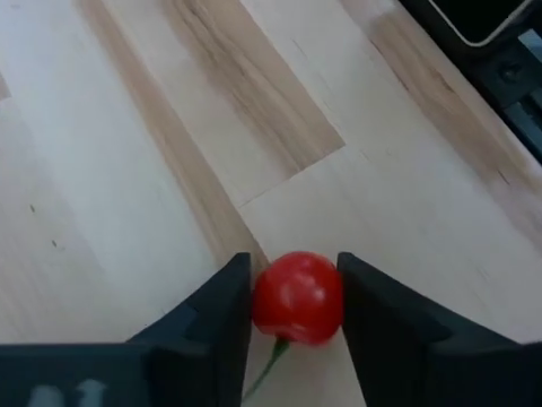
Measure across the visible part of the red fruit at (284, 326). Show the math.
Actual size ≈ 2.1 cm
Edges: (254, 324), (335, 331)
Apparent size = √((335 − 254)² + (331 − 324)²) = 81 px
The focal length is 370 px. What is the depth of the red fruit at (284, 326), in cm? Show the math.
Distance = focal length × actual size ÷ apparent size = 370 × 2.1 ÷ 81 = 9.6 cm
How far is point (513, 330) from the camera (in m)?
0.105
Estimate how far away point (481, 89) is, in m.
0.122
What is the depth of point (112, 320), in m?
0.100
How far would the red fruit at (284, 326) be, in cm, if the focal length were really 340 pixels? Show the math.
Distance = focal length × actual size ÷ apparent size = 340 × 2.1 ÷ 81 = 8.8 cm
